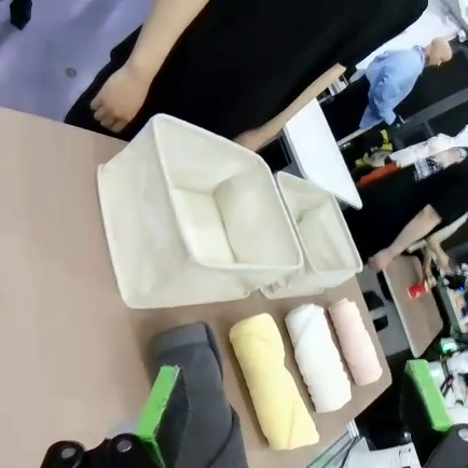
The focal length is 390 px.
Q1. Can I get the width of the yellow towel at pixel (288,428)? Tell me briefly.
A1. Roughly 68mm.

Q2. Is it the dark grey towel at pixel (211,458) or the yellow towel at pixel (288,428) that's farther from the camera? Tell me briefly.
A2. The yellow towel is more distant.

